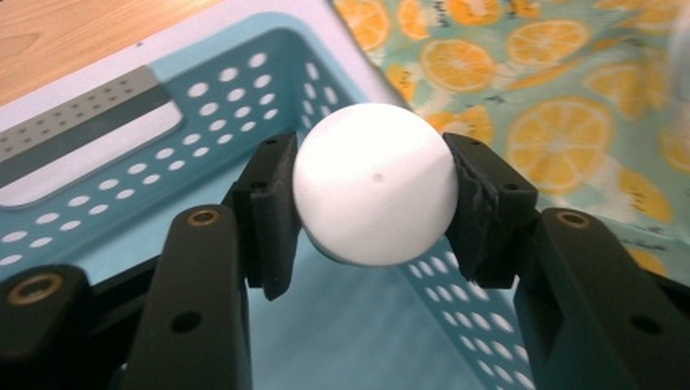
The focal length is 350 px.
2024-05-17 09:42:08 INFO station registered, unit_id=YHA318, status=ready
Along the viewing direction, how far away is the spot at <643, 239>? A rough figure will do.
168mm
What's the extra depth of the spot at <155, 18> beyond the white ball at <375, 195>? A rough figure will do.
183mm
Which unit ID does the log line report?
The log line reports the unit ID YHA318.
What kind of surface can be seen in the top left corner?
A light wooden surface
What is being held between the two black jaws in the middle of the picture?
It is a smooth, rounded white object that looks like a ball or a cap.
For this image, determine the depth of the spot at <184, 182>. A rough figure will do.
207mm
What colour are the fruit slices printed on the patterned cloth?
Yellow-orange
